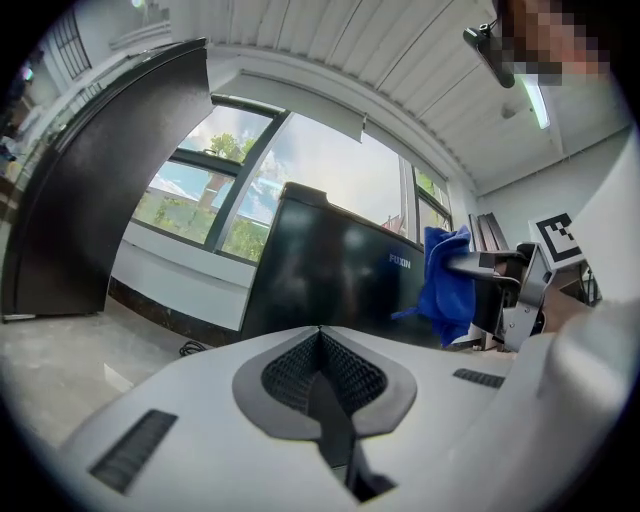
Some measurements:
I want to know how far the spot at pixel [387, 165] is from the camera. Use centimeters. It's roughly 161.2 centimeters from the lens.
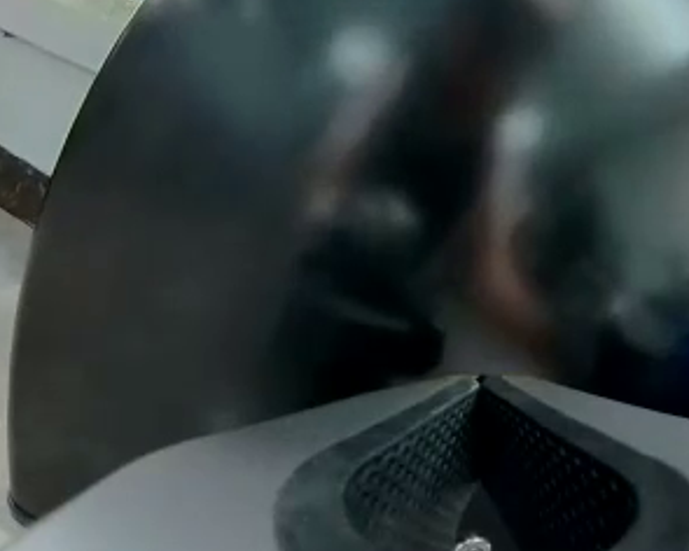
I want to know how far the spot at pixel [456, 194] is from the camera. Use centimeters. It's roughly 13.2 centimeters from the lens.
